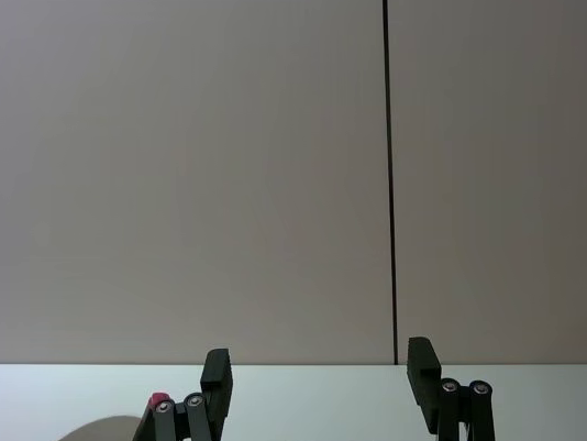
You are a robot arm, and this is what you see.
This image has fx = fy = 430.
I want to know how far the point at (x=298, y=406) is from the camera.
47.3 centimetres
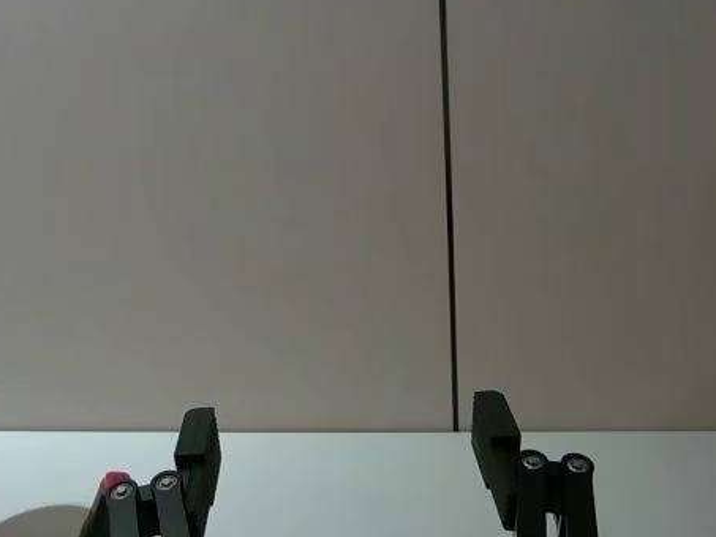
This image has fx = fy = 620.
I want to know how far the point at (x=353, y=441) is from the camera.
53.1 centimetres
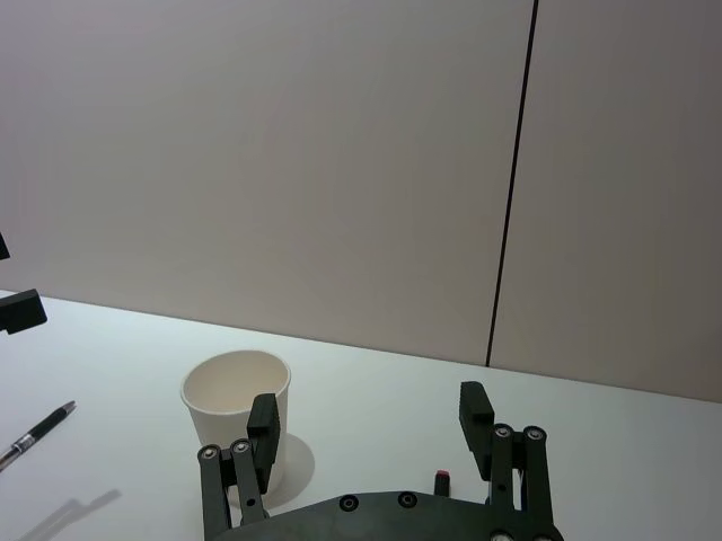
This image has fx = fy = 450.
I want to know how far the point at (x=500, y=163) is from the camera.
46.7 centimetres
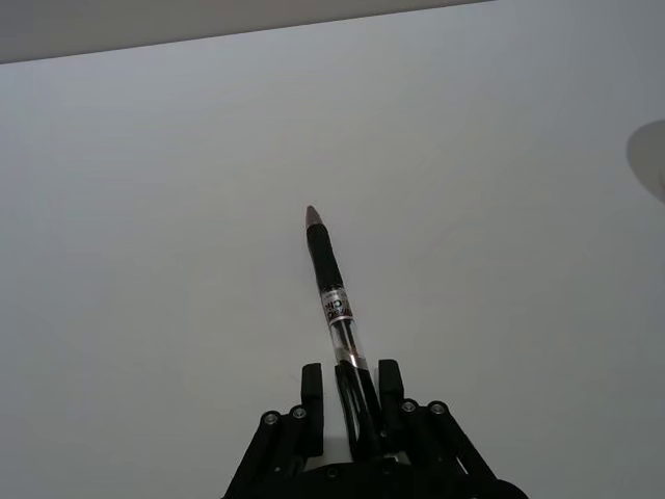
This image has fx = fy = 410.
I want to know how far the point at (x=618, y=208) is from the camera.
22.9 centimetres
